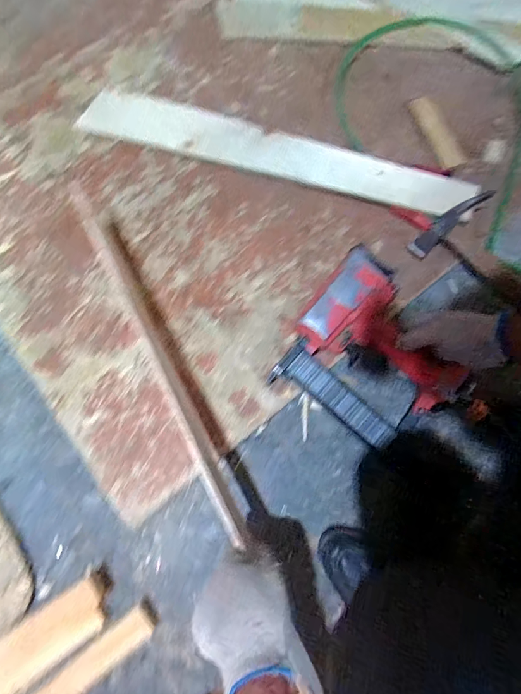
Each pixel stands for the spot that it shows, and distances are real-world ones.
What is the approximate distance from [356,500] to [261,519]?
142 millimetres

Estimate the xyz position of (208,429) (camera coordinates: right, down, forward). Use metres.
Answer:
(-0.076, 0.122, 0.526)

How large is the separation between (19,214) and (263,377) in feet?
1.718

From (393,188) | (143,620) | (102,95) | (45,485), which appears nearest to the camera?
(143,620)

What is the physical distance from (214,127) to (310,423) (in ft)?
1.845

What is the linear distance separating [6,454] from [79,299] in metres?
0.257

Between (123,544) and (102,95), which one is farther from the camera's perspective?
(102,95)

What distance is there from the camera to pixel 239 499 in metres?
0.511

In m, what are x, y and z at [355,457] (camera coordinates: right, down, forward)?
(0.141, 0.166, 0.533)

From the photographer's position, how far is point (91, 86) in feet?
2.430

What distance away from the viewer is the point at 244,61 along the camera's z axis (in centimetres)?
68.3

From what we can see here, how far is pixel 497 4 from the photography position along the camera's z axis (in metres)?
0.802

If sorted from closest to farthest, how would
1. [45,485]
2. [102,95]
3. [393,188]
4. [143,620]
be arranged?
[143,620]
[45,485]
[393,188]
[102,95]

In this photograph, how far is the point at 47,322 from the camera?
57.4 cm

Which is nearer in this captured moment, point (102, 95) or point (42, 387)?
point (42, 387)

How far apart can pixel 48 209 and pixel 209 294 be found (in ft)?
1.093

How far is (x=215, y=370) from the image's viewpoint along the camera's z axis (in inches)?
21.66

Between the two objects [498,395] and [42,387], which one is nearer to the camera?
[498,395]

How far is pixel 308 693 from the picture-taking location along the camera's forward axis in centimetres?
35.4

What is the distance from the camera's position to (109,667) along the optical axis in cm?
45.1

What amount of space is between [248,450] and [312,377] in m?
0.146

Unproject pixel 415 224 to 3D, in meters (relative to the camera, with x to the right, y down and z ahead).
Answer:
(0.259, -0.205, 0.595)

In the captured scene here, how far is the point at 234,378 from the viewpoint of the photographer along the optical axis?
1.803ft
